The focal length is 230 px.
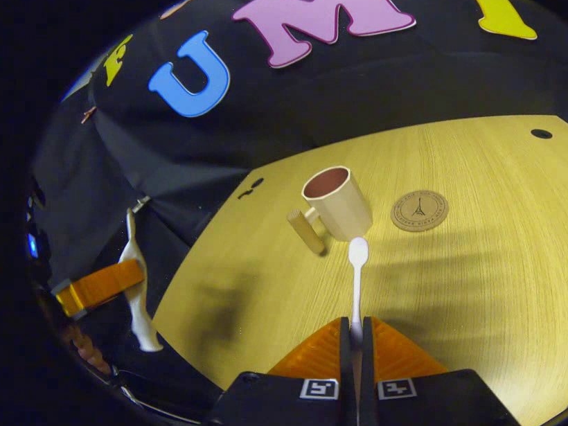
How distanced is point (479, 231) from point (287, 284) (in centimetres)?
29.9

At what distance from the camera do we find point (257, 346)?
281 millimetres

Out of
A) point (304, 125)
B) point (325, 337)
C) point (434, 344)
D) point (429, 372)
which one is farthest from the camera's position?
point (304, 125)

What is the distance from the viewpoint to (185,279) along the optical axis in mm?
610

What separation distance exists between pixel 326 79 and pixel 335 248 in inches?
17.93

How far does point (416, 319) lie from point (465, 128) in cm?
50.6

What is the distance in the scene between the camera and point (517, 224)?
0.162 metres

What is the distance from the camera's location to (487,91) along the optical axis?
0.943 ft

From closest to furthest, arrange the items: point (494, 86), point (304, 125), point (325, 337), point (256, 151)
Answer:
1. point (325, 337)
2. point (494, 86)
3. point (304, 125)
4. point (256, 151)

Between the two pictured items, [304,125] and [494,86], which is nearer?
[494,86]

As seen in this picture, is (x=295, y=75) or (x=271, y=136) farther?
(x=271, y=136)

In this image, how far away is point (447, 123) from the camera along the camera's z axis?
0.419 metres

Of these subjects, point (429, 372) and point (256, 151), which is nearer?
point (429, 372)

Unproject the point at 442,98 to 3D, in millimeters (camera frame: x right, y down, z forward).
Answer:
(360, -340, 377)

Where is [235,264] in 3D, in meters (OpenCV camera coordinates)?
(-0.114, 0.127, 0.481)

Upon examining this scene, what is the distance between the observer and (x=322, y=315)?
0.855 feet

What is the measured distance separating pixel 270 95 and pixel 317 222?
1.382ft

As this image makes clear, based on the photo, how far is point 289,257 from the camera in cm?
38.6

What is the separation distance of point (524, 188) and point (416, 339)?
29.7 centimetres

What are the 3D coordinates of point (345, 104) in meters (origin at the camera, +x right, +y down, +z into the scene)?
(0.142, -0.327, 0.510)

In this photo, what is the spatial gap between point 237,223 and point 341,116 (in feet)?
1.446

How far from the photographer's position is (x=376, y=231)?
314 mm

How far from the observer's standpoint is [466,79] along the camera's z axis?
0.297 meters
